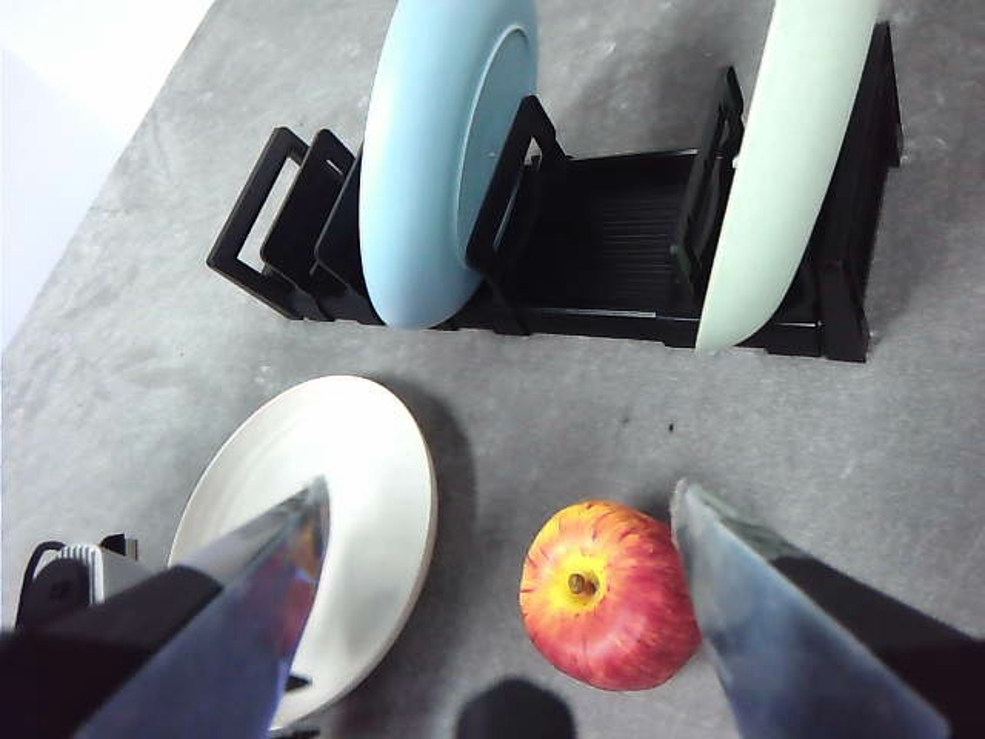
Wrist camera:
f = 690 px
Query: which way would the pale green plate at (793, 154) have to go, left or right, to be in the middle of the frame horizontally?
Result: left
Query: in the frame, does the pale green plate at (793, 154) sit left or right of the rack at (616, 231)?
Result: right
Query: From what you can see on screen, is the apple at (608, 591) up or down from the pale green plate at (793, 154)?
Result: down
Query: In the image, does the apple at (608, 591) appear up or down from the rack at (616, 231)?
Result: down
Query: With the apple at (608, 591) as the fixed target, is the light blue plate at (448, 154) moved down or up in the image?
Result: down
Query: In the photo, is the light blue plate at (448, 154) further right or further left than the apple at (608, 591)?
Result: left
